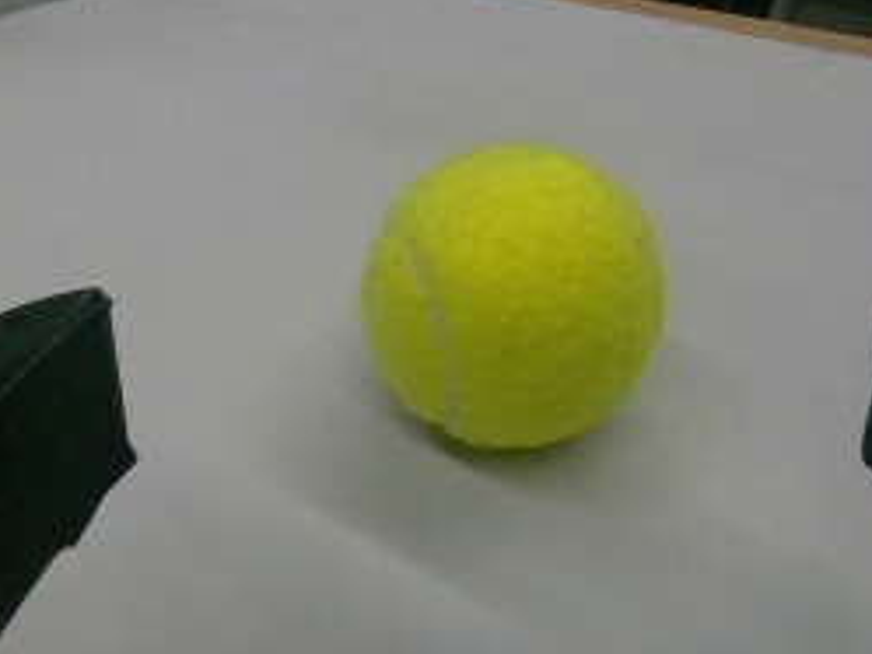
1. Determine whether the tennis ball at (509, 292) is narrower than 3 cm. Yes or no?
no
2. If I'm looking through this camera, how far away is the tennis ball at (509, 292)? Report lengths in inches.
Estimated at 5.4 in.
